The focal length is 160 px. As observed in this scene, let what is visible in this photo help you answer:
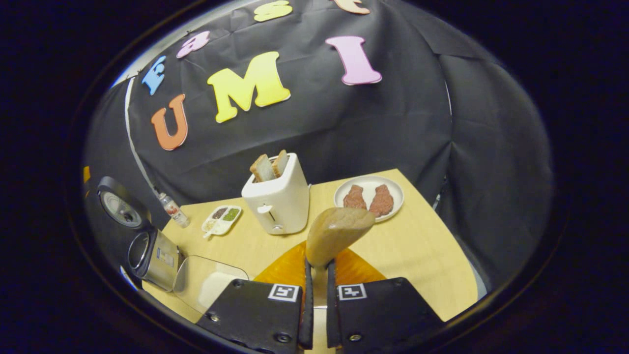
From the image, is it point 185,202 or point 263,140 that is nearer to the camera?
point 263,140

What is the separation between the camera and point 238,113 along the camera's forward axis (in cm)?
55.1

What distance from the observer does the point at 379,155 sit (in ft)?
2.07

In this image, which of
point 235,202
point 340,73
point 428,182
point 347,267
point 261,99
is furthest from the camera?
point 428,182

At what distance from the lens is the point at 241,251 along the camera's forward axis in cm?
35.3

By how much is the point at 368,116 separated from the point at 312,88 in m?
0.25

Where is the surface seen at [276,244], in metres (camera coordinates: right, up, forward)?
(-0.099, -0.186, 0.364)

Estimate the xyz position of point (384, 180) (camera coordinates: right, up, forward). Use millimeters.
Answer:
(212, -3, 461)

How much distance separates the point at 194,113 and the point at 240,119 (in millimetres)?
278

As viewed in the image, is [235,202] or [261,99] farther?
[235,202]

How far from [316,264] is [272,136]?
589 mm

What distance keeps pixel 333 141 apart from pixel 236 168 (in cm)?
44.5

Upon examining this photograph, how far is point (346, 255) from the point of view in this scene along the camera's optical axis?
0.11 m

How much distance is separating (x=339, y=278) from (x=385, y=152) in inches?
25.35

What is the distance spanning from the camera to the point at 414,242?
0.27 m

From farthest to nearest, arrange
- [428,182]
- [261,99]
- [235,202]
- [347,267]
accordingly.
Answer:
[428,182] > [235,202] > [261,99] > [347,267]

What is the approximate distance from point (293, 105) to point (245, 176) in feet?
1.33

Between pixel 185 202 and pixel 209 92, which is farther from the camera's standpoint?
pixel 185 202

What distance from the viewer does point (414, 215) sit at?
1.088ft

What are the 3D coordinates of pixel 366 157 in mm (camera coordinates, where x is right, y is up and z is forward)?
(214, 109, 635)

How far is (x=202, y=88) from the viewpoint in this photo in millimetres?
466

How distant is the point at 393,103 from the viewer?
0.52 m

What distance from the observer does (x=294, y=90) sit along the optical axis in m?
0.52
